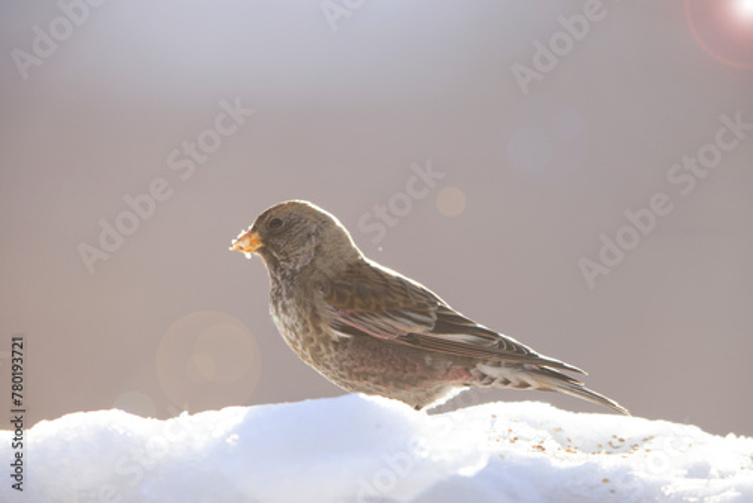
Let me know the depth of the bird at (384, 321). In inches, please. Roughly is fine. Return JSON.

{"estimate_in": 15}

In this picture, how far from the camera is point (277, 249)? In inches, please. Roughly is fine. Return JSON.

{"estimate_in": 16}

Using depth, how far is the bird at (384, 321) from point (277, 249)? In inches, please. Roughly is fine. Return JSON.

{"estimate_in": 2}

Distance from point (538, 369) to point (363, 320)? In inches, please. Roughly is fine. Return JSON.

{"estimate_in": 3}

